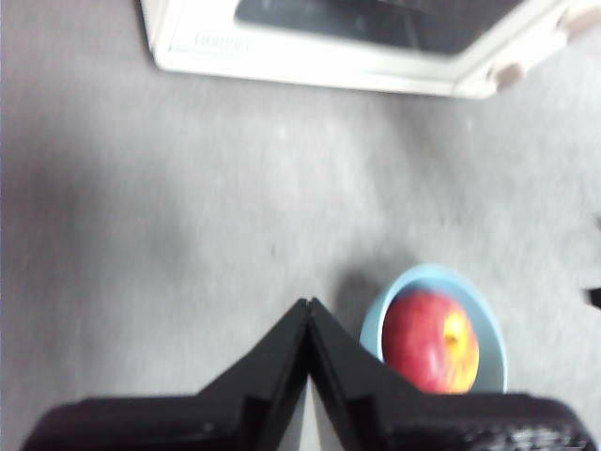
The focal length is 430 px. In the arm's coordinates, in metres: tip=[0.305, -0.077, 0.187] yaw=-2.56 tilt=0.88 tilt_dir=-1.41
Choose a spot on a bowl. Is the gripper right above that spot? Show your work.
Bowl: pixel (433, 277)
Where the gripper would land: (186, 378)
Error right in the image ≈ 0.170 m
Error up in the image ≈ 0.073 m
Image right, in the arm's axes = (cos(yaw), sin(yaw)) = (cos(-2.56), sin(-2.56)) = (-0.836, -0.549)
Image up, in the arm's axes = (-sin(yaw), cos(yaw)) = (0.549, -0.836)
Move = error right × image right + error up × image up = 0.170 × (-0.836, -0.549) + 0.073 × (0.549, -0.836) = (-0.102, -0.154) m
Target = tip + move = (0.305, -0.077) + (-0.102, -0.154) = (0.203, -0.231) m
Distance to move = √((-0.102)² + (-0.154)²) = 0.185 m
Lined up (within 0.02 m)? 0.185 ≥ 0.02, so no
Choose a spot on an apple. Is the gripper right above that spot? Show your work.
Apple: pixel (428, 337)
Where the gripper would land: (186, 378)
Error right in the image ≈ 0.145 m
Error up in the image ≈ 0.024 m
Image right, in the arm's axes = (cos(yaw), sin(yaw)) = (cos(-2.56), sin(-2.56)) = (-0.836, -0.549)
Image up, in the arm's axes = (-sin(yaw), cos(yaw)) = (0.549, -0.836)
Move = error right × image right + error up × image up = 0.145 × (-0.836, -0.549) + 0.024 × (0.549, -0.836) = (-0.108, -0.100) m
Target = tip + move = (0.305, -0.077) + (-0.108, -0.100) = (0.197, -0.177) m
Distance to move = √((-0.108)² + (-0.100)²) = 0.147 m
Lined up (within 0.02 m)? 0.147 ≥ 0.02, so no
